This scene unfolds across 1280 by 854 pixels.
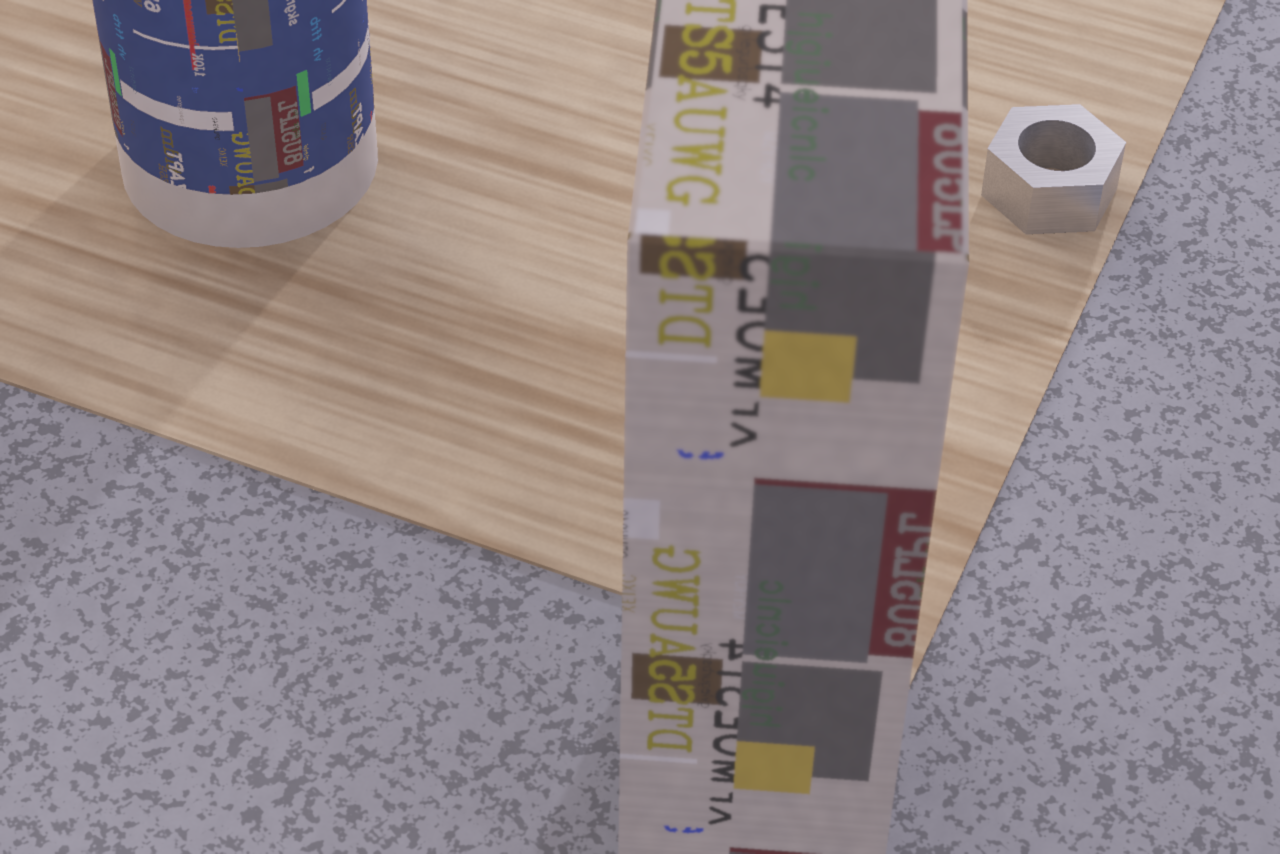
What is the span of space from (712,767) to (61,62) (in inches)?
11.40

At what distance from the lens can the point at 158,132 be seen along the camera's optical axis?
553 millimetres

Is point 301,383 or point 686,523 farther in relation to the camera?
point 301,383

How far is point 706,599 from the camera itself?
1.203ft

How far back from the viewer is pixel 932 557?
0.516 metres

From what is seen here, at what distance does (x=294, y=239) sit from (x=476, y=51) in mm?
72

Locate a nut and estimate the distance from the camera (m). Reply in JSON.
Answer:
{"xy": [1059, 149], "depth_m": 0.588}

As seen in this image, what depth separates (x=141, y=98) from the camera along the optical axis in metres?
0.549

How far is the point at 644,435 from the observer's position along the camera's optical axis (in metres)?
0.344

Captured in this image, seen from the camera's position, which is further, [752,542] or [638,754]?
[638,754]

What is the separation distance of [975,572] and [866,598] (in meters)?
0.155

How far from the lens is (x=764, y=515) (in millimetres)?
353

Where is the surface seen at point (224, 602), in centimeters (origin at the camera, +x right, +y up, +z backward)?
(-7.7, -3.3, -50.7)

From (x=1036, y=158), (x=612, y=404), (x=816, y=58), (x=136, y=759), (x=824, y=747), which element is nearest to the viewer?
(x=816, y=58)

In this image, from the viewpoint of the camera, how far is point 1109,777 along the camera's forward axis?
0.483 metres

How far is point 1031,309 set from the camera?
0.562m

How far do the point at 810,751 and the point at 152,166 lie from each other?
0.770 ft

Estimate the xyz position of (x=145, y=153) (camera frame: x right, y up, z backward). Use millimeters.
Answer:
(-101, 56, -560)
